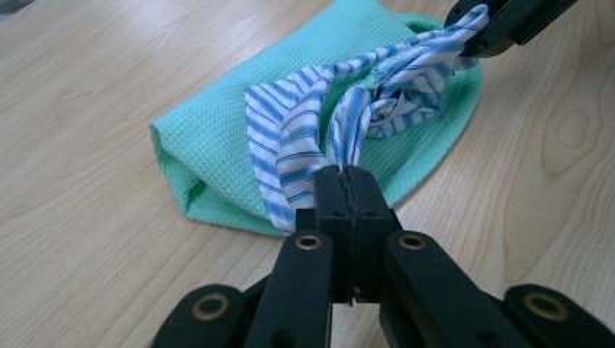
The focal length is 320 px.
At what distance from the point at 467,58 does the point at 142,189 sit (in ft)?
0.596

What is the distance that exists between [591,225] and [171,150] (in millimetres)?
186

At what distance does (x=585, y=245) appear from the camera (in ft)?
0.420

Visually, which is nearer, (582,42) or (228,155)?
(228,155)

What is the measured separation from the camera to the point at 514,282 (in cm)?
12.6

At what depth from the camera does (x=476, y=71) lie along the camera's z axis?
0.577ft

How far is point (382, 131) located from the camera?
0.525ft

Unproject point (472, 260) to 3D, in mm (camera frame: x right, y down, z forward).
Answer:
(69, 36, 132)

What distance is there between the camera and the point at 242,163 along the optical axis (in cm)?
14.9

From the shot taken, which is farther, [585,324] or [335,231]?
[335,231]

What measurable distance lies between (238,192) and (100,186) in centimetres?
9.8

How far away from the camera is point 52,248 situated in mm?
168

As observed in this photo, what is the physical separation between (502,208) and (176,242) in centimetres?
15.6

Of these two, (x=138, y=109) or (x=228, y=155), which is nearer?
(x=228, y=155)

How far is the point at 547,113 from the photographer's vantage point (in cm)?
16.2

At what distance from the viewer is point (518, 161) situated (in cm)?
15.1

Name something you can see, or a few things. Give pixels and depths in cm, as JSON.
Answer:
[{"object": "blue-and-white striped cloth", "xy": [348, 122], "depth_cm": 11.3}, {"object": "folded green waffle cloth", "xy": [240, 145], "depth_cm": 15.2}]

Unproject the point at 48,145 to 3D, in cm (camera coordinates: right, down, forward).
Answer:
(-17.4, -1.9, 20.9)
